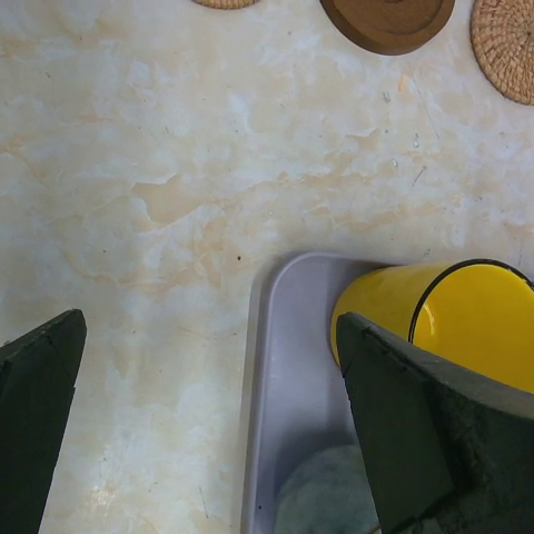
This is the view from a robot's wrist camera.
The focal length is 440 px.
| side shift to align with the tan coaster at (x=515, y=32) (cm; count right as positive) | 23.4 |
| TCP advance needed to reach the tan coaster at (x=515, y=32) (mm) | 273 |
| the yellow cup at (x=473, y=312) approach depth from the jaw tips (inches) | 2.5 |
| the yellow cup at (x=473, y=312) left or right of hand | right |
